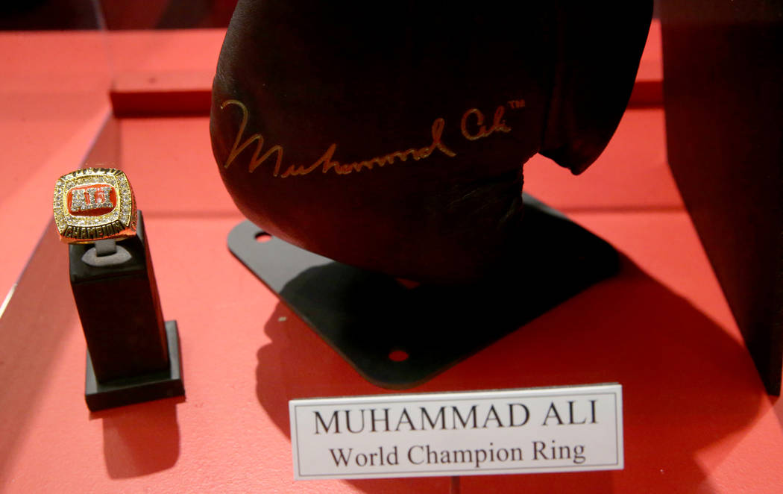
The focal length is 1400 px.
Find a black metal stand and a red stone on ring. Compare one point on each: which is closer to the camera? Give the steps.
Black metal stand: pixel (422, 310), depth ≈ 50.6 cm
Red stone on ring: pixel (92, 200), depth ≈ 45.5 cm
Compare the depths: 45.5 < 50.6
Answer: red stone on ring
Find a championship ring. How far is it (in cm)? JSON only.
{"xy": [94, 206], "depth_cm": 45.4}
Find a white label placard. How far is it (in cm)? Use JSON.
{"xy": [459, 433], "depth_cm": 40.7}
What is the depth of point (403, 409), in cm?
40.4
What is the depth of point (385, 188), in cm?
45.3
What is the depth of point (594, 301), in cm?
52.5
